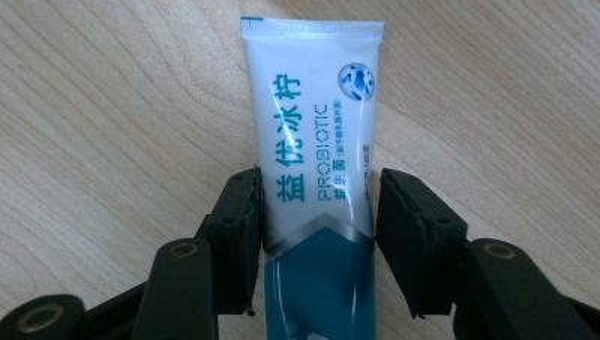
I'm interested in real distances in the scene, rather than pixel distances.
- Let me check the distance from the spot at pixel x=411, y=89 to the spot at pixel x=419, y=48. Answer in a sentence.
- As the crow flies, the spot at pixel x=411, y=89 to the spot at pixel x=419, y=48 is 1.4 centimetres.
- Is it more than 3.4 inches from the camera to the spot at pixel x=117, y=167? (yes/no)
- yes
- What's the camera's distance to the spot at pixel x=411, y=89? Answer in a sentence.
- Looking through the camera, the spot at pixel x=411, y=89 is about 11.4 centimetres away.
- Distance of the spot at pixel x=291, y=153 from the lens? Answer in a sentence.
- From the viewpoint of this photo, the spot at pixel x=291, y=153 is 9.4 centimetres away.
